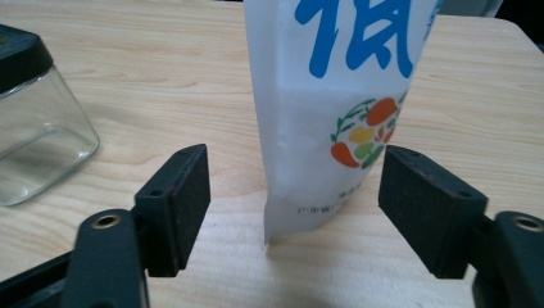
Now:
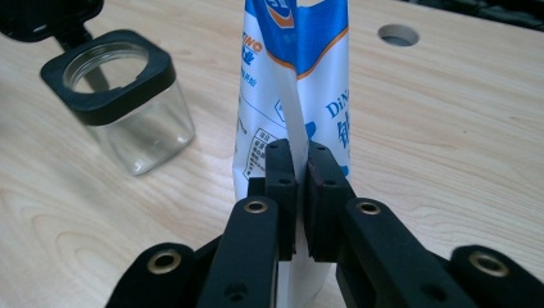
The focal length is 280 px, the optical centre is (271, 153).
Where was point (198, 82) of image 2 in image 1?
[104, 96]
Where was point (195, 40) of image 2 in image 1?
[99, 59]
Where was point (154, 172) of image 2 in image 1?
[45, 197]
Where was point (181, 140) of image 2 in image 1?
[82, 155]
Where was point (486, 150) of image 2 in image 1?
[419, 104]
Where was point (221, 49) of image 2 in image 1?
[130, 63]
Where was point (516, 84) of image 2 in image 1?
[424, 51]
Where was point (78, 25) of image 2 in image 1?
out of view
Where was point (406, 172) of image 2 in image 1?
hidden
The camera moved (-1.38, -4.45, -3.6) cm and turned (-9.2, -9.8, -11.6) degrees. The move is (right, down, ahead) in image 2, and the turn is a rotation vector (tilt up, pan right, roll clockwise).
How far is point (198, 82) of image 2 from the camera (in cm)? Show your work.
Match in image 1: (104, 96)
Lens distortion: small
Without the rotation = (104, 96) rotated by (9.2, 9.8, 11.6) degrees = (175, 26)
Disparity in y = 26 - 82 = -56 px
Pixels from centre = 26 - 153 = -127 px
Depth = (focal length · move down - pixels from centre · move ahead) / disparity = (280 · (-4.45) - (-127) · (-3.6)) / (-56) = (-1246 - 457.2) / (-56) = -1703.2 / (-56) = 30.4 cm
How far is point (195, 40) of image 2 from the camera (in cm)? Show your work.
Match in image 1: (99, 59)
Lens distortion: small
Without the rotation = (99, 59) rotated by (9.2, 9.8, 11.6) degrees = (175, -13)
Disparity in y = -13 - 40 = -53 px
Pixels from centre = -13 - 153 = -166 px
Depth = (focal length · move down - pixels from centre · move ahead) / disparity = (280 · (-4.45) - (-166) · (-3.6)) / (-53) = (-1246 - 597.6) / (-53) = -1843.6 / (-53) = 34.8 cm
